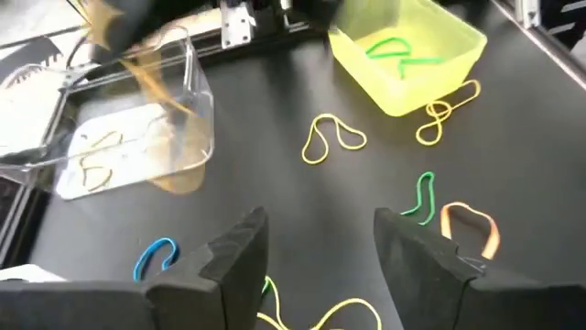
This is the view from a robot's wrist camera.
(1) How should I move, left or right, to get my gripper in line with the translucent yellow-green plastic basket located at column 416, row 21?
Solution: right
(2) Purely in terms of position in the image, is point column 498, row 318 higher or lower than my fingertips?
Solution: lower
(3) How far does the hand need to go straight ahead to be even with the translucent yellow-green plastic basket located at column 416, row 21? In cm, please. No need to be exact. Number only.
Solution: 37
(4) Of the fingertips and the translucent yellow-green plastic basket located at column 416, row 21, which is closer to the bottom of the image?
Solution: the fingertips
